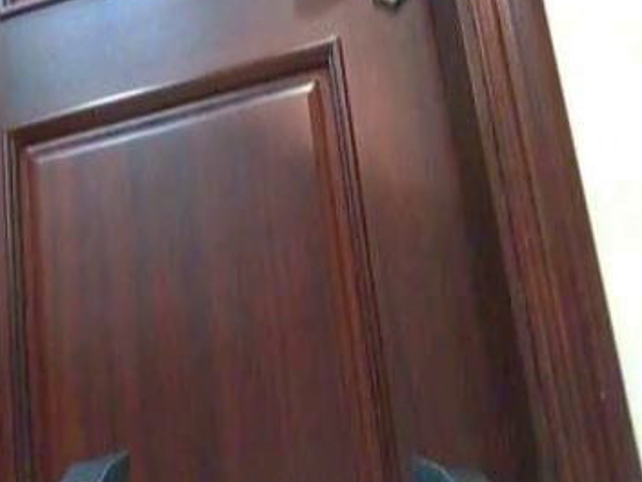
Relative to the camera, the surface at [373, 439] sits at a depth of 0.677 m.
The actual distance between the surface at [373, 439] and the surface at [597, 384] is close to 0.231 m.
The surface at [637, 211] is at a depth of 0.613 m.
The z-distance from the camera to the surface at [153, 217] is 0.730 m.
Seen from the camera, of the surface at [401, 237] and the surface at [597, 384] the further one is the surface at [401, 237].
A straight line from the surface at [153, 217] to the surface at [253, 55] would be 0.201 m long.
